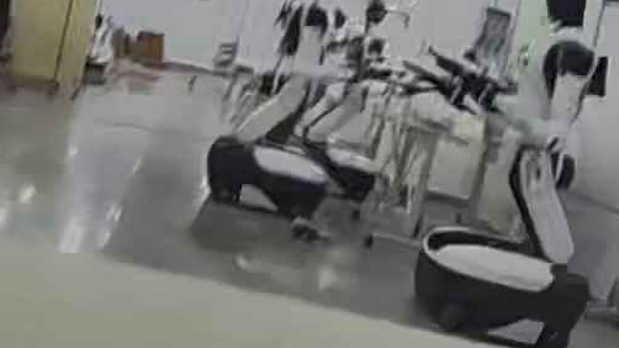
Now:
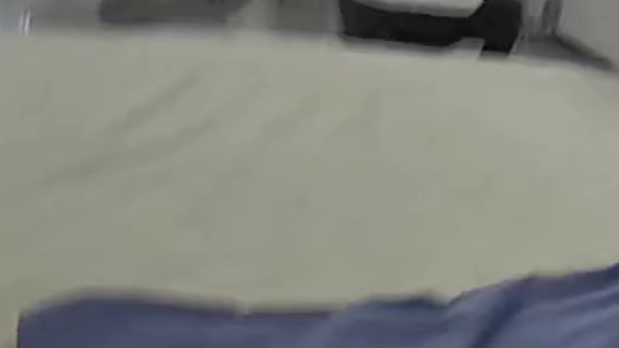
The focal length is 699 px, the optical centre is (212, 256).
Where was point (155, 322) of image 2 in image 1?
out of view
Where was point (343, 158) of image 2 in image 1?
out of view
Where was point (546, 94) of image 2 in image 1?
out of view
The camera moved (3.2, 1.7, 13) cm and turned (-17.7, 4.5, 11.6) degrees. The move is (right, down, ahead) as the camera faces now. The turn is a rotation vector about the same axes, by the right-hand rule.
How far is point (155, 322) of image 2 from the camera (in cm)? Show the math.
Match in image 1: out of view, so can't triangulate
Depth ≈ 38.2 cm
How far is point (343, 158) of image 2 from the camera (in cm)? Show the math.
Match in image 1: out of view, so can't triangulate
Depth ≈ 62.8 cm
